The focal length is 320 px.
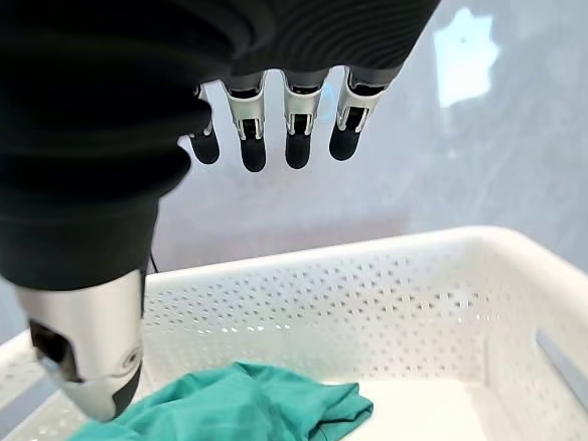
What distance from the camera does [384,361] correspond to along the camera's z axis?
12.52 inches

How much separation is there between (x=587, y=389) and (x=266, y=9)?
0.728 feet

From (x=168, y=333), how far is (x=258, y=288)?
5.06 inches

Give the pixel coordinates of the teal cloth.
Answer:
(219,413)

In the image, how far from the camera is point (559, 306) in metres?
0.178

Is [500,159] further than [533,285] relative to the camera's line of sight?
Yes

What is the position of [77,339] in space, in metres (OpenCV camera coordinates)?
(-0.042, 0.023, 0.058)

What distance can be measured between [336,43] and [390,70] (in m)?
0.028

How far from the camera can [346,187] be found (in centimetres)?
43.7

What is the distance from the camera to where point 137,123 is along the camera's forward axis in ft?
0.157

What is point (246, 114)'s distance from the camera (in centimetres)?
14.9

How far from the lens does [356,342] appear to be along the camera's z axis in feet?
1.047

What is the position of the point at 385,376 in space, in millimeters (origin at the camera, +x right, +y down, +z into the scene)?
(92, 157, 320)

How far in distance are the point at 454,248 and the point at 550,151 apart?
0.228 meters

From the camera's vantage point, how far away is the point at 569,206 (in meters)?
0.411

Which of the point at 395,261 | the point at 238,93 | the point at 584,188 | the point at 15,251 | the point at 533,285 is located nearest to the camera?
the point at 15,251

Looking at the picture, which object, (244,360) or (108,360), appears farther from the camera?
(244,360)

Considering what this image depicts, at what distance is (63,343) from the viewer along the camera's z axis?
5.8 cm
